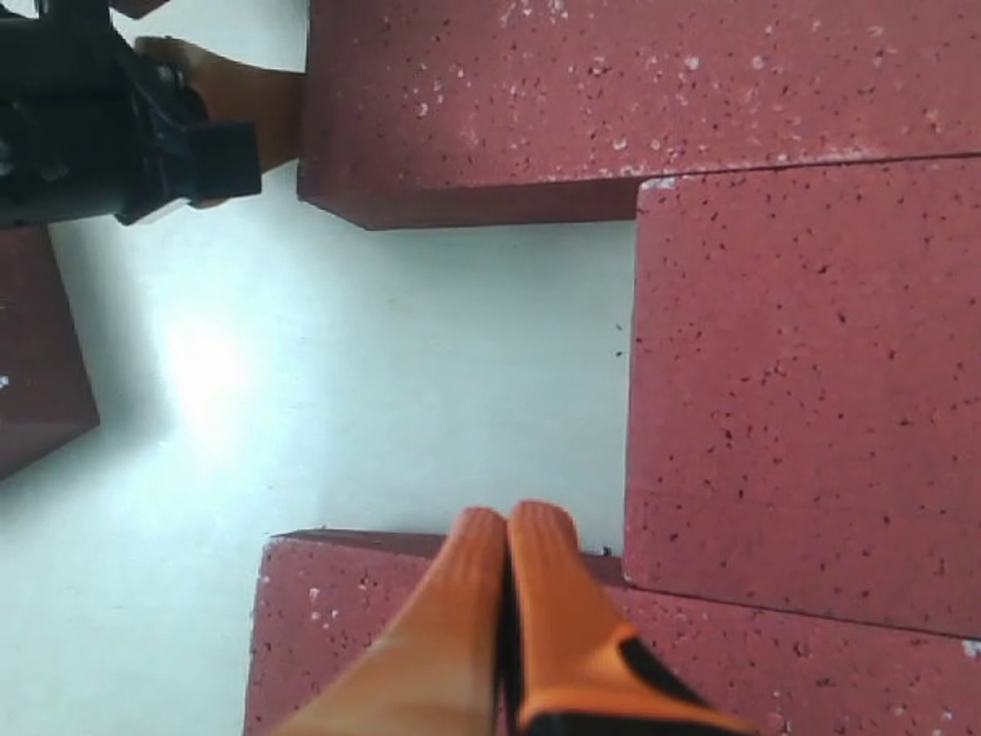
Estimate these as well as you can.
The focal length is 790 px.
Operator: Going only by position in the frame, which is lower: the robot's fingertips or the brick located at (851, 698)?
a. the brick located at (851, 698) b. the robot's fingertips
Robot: a. the brick located at (851, 698)
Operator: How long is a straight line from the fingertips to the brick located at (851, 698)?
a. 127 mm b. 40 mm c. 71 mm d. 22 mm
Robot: a. 127 mm
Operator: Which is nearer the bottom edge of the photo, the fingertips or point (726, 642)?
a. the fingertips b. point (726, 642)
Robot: b. point (726, 642)
